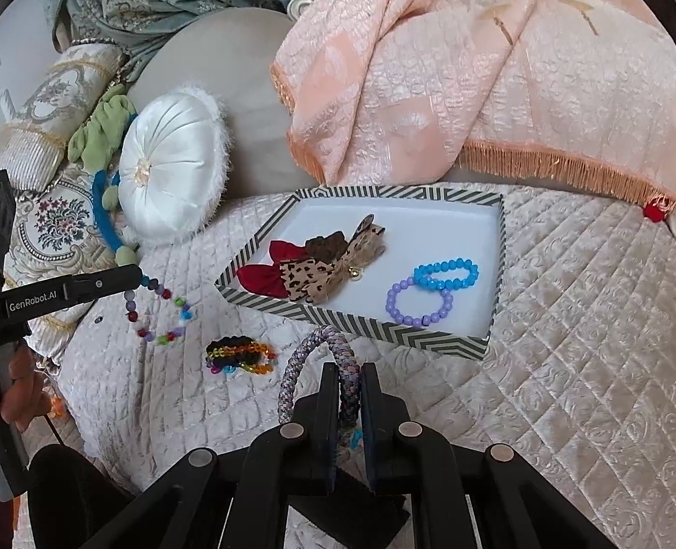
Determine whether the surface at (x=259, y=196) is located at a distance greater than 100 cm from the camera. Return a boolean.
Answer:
False
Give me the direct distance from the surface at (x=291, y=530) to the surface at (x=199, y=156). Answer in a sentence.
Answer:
My estimate is 61.2 cm.
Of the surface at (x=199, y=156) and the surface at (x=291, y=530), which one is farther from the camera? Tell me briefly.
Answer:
Looks like the surface at (x=199, y=156).
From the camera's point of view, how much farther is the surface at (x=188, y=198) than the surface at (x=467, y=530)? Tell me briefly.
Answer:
About 50.3 cm.
